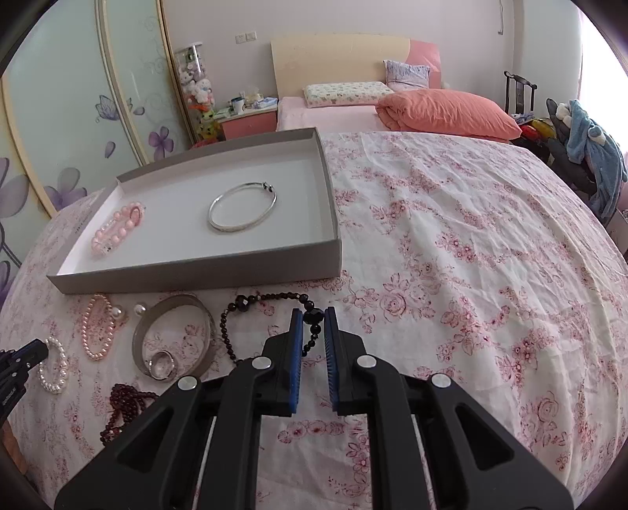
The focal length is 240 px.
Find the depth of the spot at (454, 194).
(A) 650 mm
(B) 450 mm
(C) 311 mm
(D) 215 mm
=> D
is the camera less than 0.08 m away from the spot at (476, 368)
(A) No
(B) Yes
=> A
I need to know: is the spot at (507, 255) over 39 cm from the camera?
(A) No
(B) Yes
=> A
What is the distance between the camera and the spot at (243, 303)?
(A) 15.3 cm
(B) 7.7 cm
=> A
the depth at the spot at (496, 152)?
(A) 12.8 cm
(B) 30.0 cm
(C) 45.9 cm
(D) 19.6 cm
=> B
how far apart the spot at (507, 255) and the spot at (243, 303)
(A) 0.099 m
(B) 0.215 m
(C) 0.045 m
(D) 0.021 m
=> B
